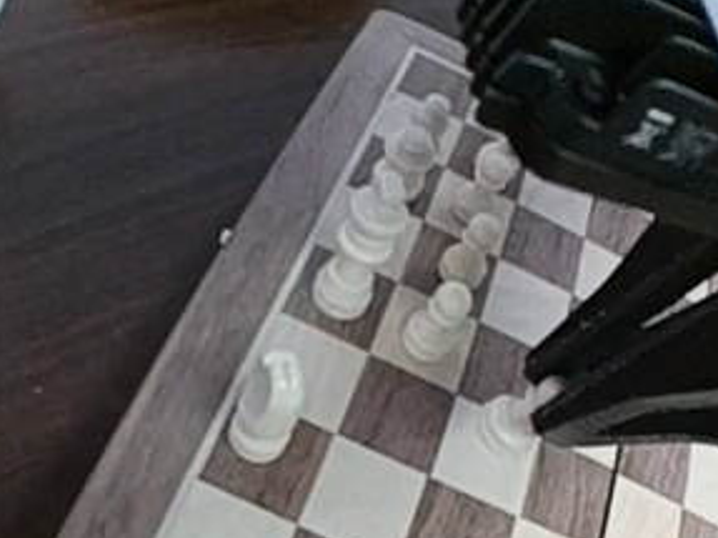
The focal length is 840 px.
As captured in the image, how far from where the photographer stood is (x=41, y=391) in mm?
243

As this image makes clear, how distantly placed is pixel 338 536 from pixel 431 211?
0.420 ft

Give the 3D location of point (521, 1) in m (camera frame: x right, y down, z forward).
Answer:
(0.020, -0.034, 0.102)

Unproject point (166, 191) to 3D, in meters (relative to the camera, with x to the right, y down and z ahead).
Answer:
(-0.070, -0.029, 0.303)

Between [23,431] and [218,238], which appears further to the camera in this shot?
[218,238]

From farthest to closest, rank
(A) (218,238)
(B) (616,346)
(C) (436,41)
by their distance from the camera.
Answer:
(C) (436,41)
(A) (218,238)
(B) (616,346)

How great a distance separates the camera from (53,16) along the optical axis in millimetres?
345

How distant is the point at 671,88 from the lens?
89 mm

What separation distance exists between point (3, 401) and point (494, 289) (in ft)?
0.54

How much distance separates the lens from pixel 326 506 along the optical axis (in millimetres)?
223

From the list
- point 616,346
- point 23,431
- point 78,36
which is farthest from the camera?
point 78,36

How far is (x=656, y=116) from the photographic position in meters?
0.09

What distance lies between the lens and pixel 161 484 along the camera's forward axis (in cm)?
21.3

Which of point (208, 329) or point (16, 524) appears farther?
point (208, 329)

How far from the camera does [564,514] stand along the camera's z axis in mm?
243

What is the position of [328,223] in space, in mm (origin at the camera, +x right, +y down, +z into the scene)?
(-10, -15, 283)

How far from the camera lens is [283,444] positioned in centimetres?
22.3

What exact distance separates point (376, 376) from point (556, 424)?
75 mm

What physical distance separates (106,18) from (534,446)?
25.4 cm

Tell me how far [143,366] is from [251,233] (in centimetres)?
5.5

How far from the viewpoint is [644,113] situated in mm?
92

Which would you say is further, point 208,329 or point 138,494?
point 208,329

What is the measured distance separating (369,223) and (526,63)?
0.14 meters
